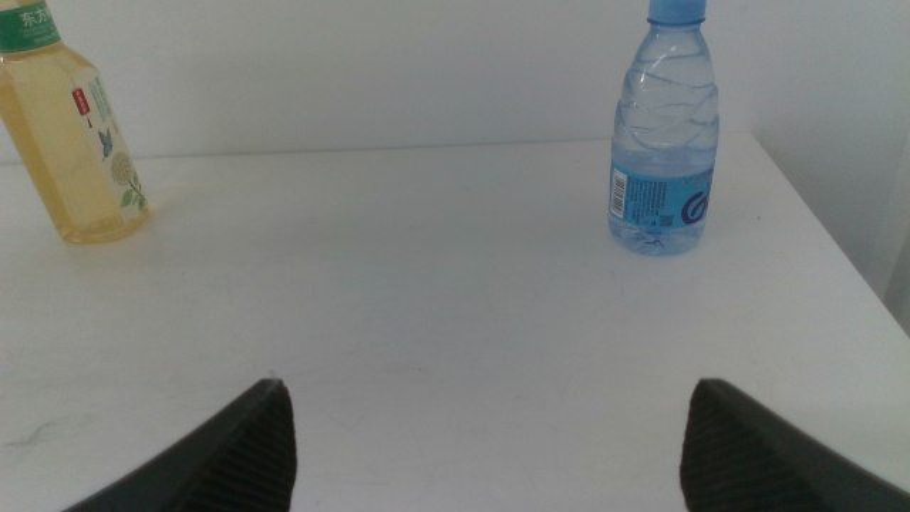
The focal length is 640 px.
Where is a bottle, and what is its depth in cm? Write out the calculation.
Location: (668, 121)
Endpoints: (614, 119), (719, 133)
Apparent span = √((719 - 614)² + (133 - 119)²) = 106 px
Actual span ≈ 6.5 cm
Depth = focal length × actual span / apparent span = 640 × 6.5 / 106 = 39.2 cm
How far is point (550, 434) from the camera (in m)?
0.312
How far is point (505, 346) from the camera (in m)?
0.370
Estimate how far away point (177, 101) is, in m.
0.634
